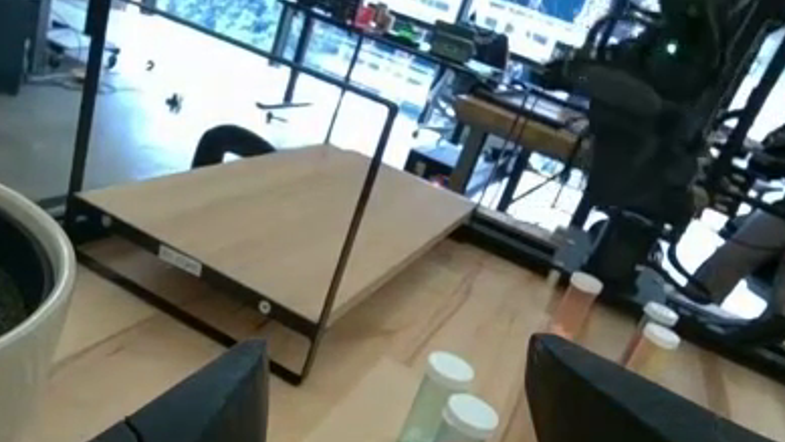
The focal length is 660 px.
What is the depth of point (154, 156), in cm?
273.7
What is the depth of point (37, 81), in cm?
342.3
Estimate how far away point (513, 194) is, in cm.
306.0
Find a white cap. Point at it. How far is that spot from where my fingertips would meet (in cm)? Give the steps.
Where the fingertips would meet: at (397, 368), depth ≈ 11.0 cm
White cap: at (467, 414), depth ≈ 32.2 cm
Forward = object depth - fingertip depth = 32.2 - 11.0 = 21.2 cm
Right of the fingertips ≈ 5.4 cm
Down from the fingertips ≈ 6.0 cm
Straight-line distance = √(forward² + right² + down²) = √(21.2² + 5.4² + 6.0²) = 22.7 cm
